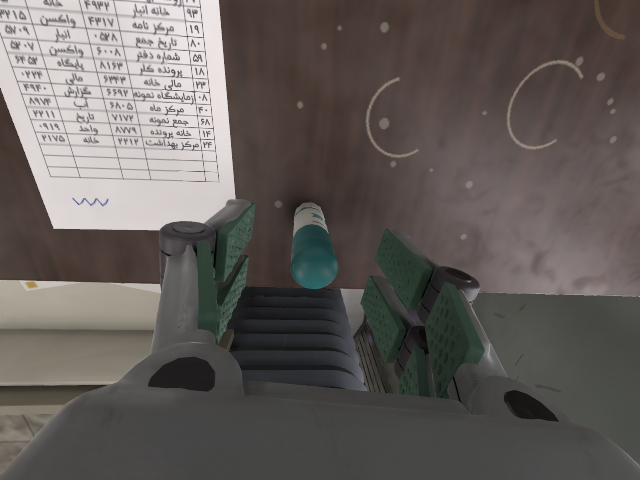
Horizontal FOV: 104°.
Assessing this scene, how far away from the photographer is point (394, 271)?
0.385ft

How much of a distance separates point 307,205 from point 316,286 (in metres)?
0.089

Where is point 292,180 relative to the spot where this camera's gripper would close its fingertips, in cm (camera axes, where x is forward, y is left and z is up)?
(7.7, 1.9, 6.4)

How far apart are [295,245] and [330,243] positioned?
0.020m

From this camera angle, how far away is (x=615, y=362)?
38.0cm

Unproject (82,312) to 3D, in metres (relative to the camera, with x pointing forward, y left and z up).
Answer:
(0.422, 0.401, -0.123)

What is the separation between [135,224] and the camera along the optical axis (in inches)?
8.21

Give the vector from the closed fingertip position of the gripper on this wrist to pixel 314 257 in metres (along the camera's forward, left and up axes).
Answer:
(-0.003, 0.000, 0.007)

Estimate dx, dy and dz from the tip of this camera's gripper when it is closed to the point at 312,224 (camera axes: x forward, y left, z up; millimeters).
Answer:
(30, 2, 25)

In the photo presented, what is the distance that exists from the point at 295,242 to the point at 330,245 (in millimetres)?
21

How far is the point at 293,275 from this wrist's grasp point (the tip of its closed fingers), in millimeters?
11

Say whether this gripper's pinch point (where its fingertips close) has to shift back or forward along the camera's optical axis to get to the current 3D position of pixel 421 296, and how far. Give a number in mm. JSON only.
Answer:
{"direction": "back", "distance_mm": 22}

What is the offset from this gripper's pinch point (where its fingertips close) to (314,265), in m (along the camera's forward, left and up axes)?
(-0.002, 0.000, 0.002)

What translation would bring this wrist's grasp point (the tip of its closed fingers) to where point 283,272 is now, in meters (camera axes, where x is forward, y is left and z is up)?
(0.108, 0.031, -0.015)

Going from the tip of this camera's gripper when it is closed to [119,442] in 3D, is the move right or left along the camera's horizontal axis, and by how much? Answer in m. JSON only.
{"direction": "left", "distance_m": 0.017}

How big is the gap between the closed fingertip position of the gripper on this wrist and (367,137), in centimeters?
12.5

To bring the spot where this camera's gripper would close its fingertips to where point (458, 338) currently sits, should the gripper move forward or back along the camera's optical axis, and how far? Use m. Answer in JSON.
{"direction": "back", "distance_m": 0.064}

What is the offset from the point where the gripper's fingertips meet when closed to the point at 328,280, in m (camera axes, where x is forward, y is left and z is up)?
(0.002, -0.008, -0.006)

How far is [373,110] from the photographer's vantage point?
0.622ft

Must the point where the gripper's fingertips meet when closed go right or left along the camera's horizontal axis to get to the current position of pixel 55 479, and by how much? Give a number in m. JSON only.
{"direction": "left", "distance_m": 0.020}
